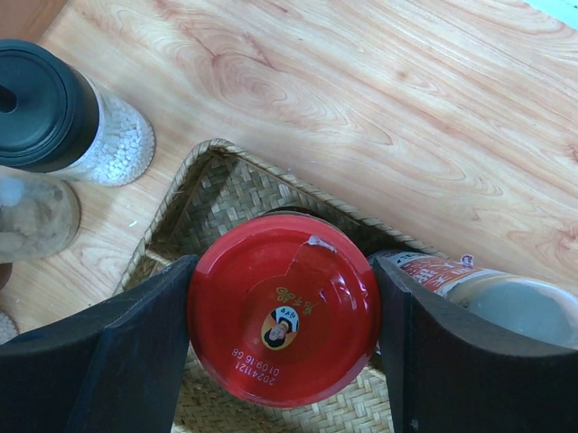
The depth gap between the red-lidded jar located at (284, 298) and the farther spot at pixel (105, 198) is 16.9 centimetres.
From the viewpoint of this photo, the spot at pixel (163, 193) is 29.7 centimetres away.
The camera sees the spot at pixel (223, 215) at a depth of 29.1 centimetres.
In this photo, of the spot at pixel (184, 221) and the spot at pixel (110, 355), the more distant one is the spot at pixel (184, 221).
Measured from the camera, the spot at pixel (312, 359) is 12.7 centimetres away.
